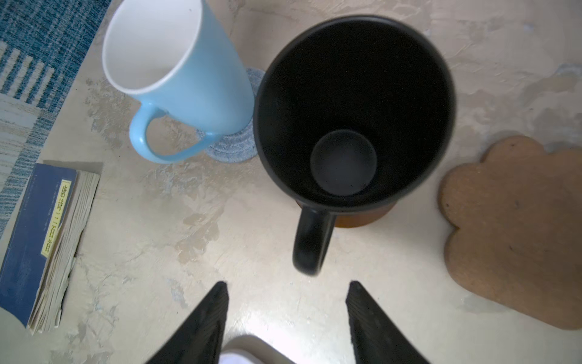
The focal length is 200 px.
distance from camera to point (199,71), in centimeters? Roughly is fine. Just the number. 13
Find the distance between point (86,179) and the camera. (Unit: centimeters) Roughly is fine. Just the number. 27
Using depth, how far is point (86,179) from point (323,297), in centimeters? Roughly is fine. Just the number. 32
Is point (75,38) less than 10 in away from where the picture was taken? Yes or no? No.
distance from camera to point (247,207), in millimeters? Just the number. 216
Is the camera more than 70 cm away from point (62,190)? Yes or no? No.
